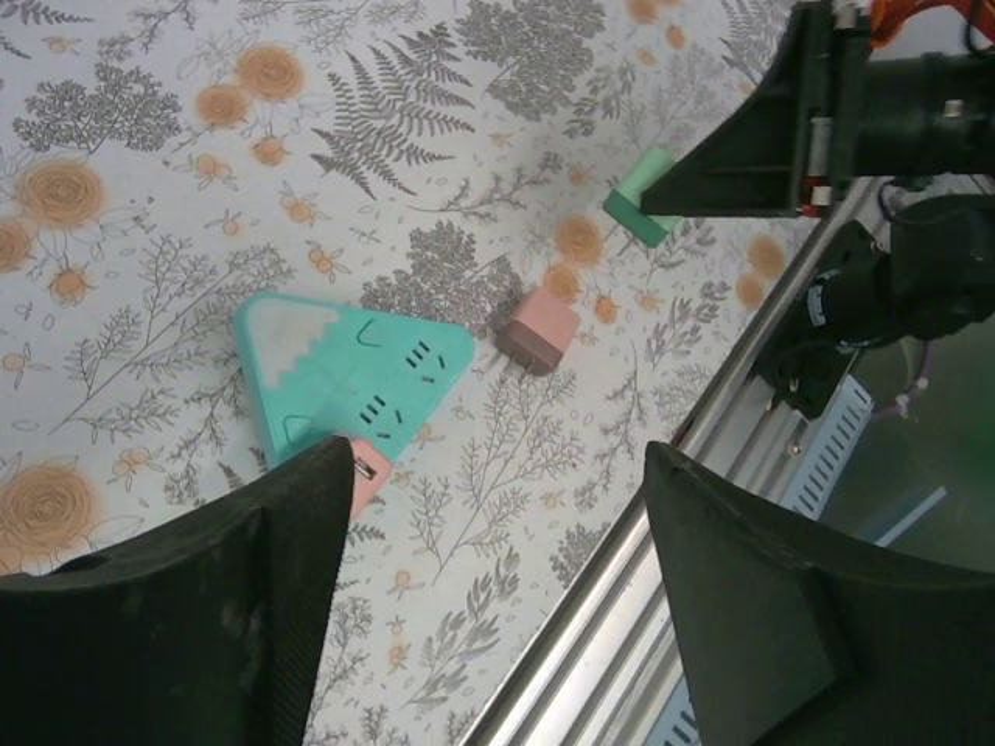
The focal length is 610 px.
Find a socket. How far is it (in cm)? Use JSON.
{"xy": [359, 366], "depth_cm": 34.0}
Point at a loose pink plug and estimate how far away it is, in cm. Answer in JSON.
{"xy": [540, 330], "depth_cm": 39.5}
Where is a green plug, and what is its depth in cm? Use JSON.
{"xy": [631, 209], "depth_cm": 35.3}
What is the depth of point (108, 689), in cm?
6.1
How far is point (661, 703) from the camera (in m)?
0.40
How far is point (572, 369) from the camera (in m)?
0.43
